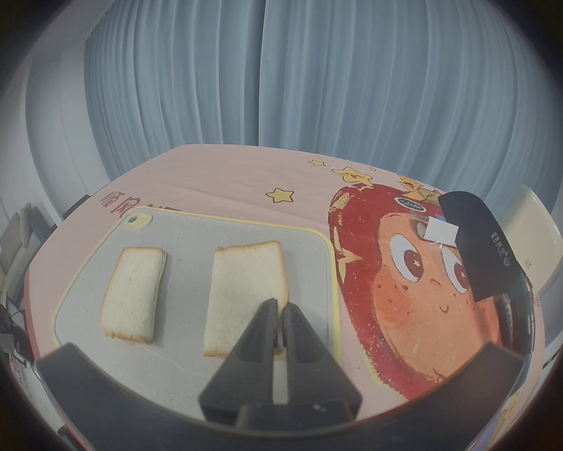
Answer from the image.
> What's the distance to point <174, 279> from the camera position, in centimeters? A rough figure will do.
Roughly 10 centimeters from the viewpoint.
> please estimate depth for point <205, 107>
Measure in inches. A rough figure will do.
That's 30 inches.
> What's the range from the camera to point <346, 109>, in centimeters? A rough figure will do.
Depth: 59 centimeters.
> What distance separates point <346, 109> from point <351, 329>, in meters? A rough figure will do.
It comes to 0.86 meters.
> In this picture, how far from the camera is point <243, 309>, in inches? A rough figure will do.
Estimated at 3 inches.
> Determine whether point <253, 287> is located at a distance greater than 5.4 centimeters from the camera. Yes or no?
Yes.
